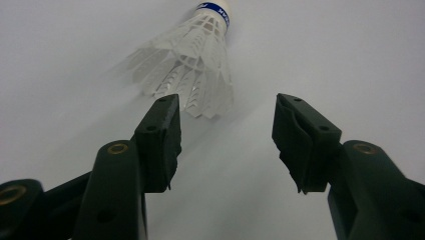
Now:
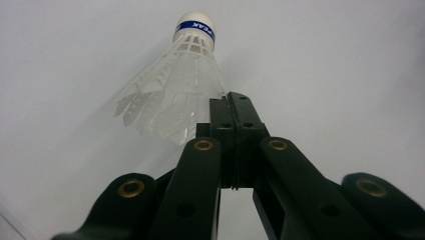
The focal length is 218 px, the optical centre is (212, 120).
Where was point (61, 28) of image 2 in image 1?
[29, 35]
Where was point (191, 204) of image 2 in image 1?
on the gripper
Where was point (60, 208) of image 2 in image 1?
out of view
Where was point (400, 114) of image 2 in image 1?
out of view
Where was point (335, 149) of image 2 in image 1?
hidden
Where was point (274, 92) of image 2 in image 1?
hidden
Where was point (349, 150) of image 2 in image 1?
hidden
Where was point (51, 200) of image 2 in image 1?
out of view
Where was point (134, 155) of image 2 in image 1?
hidden
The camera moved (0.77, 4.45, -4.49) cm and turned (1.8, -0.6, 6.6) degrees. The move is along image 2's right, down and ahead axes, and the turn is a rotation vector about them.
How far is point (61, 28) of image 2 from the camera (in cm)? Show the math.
Match in image 1: (29, 35)
Lens distortion: small
Corrected for the turn = (29, 35) rotated by (-1.8, 0.6, -6.6) degrees = (27, 64)
Disparity in y = 64 - 28 = 36 px
Pixels from centre = 64 - 120 = -56 px
Depth = (focal length * move down - pixels from centre * move ahead) / disparity = (218 * 4.45 - (-56) * (-4.49)) / 36 = (970.1 - 251.44) / 36 = 718.66 / 36 = 20.0 cm
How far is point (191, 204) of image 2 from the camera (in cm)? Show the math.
Match in image 1: it moves with the camera, so can't triangulate
Depth: about 5.4 cm
